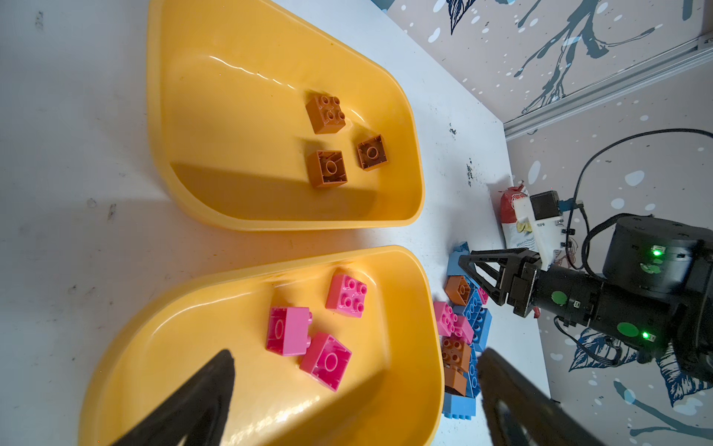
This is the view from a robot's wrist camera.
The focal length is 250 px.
Is the pink lego at column 288, row 339 inside 5.6 centimetres of the manipulator's finger tips?
A) Yes B) No
B) No
am i left of the small brown lego at column 323, row 107
A) No B) Yes
A) No
The studded pink cube at column 347, row 290 — how far ahead of the fingertips along the approach axis?
A) 12.4 centimetres B) 6.3 centimetres
A) 12.4 centimetres
